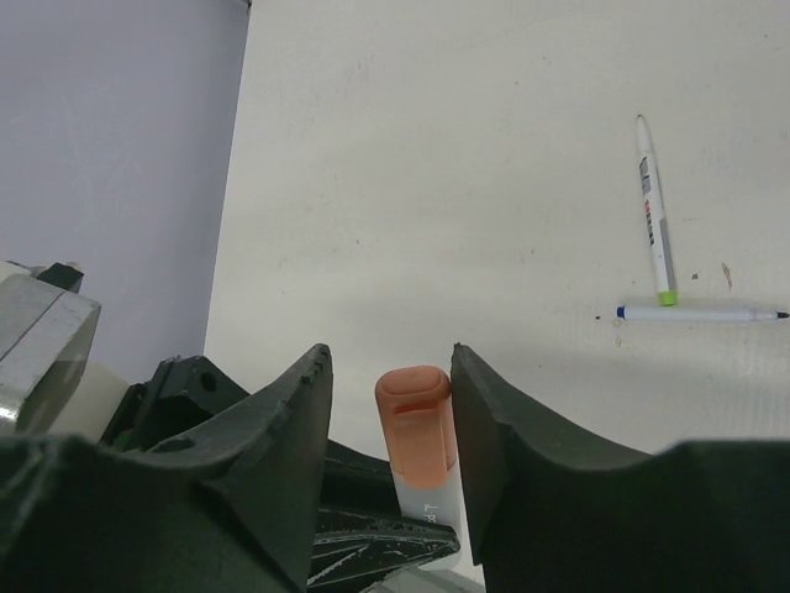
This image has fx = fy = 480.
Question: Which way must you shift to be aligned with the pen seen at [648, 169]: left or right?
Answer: Pretty sure it's right.

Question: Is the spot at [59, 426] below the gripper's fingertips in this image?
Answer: Yes.

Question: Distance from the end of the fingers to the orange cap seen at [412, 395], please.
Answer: 1.4 centimeters, roughly.

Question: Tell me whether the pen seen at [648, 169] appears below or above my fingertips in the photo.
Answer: The pen seen at [648, 169] appears above the fingertips in the photo.

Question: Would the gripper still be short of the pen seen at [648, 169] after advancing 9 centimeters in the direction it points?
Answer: yes

